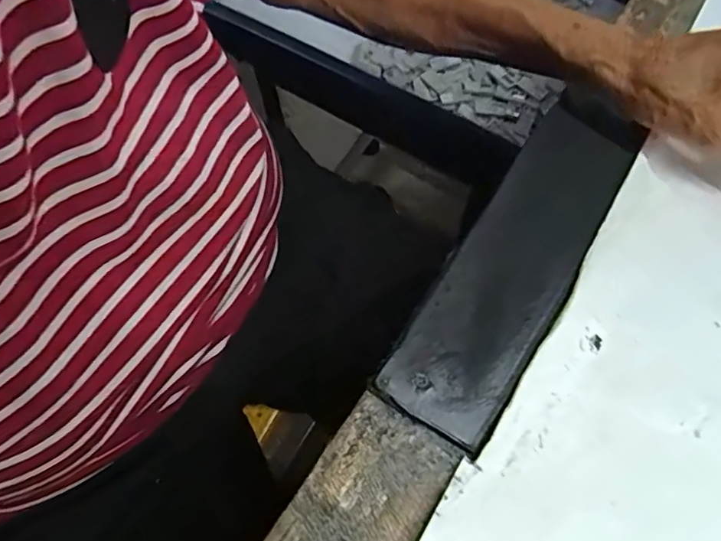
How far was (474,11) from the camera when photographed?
0.30 m

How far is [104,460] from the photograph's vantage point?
292 millimetres

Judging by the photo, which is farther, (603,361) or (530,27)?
(530,27)

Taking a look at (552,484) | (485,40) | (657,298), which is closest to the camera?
(552,484)

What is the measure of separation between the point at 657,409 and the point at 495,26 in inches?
8.59

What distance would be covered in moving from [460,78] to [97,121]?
382 millimetres

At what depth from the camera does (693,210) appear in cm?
29.3

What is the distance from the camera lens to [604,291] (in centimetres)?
27.6

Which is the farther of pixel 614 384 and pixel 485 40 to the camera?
pixel 485 40

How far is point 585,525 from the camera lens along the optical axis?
0.776 ft

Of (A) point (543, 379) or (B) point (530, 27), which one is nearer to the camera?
(A) point (543, 379)

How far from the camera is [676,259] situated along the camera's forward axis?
0.924ft

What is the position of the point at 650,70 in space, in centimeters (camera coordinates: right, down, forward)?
(14.3, -9.7, 26.4)

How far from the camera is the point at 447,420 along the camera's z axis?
24.6 cm

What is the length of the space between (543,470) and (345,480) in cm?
9.3

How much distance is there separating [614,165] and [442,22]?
0.13 m

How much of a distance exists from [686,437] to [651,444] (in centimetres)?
1.8

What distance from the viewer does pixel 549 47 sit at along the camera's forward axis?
289mm

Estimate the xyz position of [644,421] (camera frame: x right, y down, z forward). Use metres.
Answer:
(0.140, 0.074, 0.254)

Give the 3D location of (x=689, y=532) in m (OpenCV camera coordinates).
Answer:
(0.153, 0.121, 0.236)

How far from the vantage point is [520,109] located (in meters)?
0.51

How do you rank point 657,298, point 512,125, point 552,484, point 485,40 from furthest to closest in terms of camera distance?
1. point 512,125
2. point 485,40
3. point 657,298
4. point 552,484

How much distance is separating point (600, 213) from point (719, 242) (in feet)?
0.23
